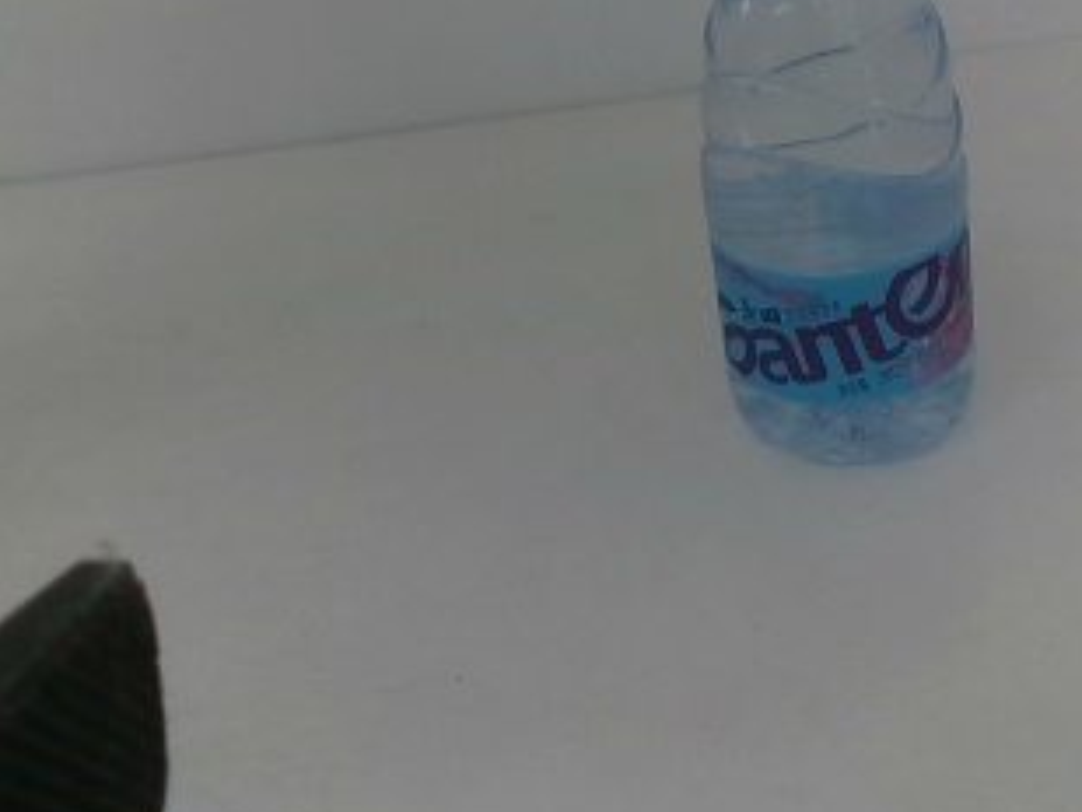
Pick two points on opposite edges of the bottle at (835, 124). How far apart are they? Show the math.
True size ≈ 6.1 cm
Edges: (706, 131), (961, 119)
Size in the image = sqrt((961 - 706)^2 + (131 - 119)^2) = 255 px
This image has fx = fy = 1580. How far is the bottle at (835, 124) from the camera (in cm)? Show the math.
Distance = focal length * true size / size in the image = 1580 * 6.1 / 255 = 37.8 cm
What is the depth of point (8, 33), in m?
0.630
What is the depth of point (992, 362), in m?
0.441
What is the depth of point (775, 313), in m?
0.389
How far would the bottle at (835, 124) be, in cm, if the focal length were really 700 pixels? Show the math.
Distance = focal length * true size / size in the image = 700 * 6.1 / 255 = 16.7 cm
